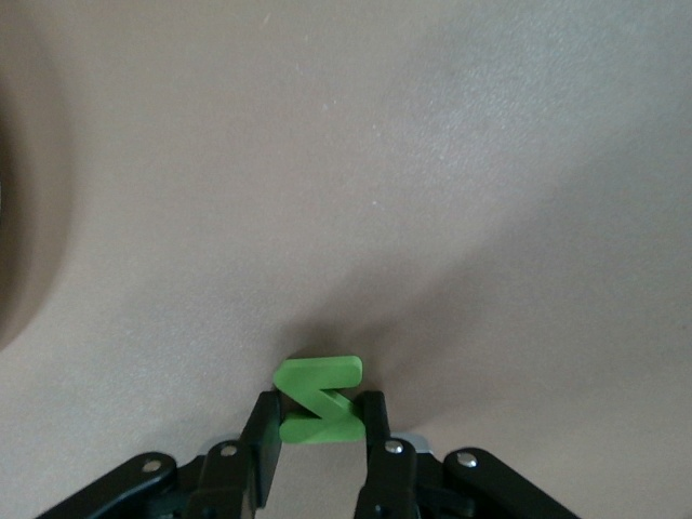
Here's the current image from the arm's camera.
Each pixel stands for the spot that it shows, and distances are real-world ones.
Distance (the point at (662, 358), the point at (590, 328)): 27 mm.
depth of the point at (410, 243): 151 mm.
larger camera distance the point at (662, 358) or the point at (161, 494): The point at (662, 358).
the point at (225, 306) depth estimate: 160 mm.
lens-to-point at (243, 436) distance: 126 mm.
camera-to-point at (668, 57) distance: 138 mm.
the point at (590, 328) depth value: 148 mm.
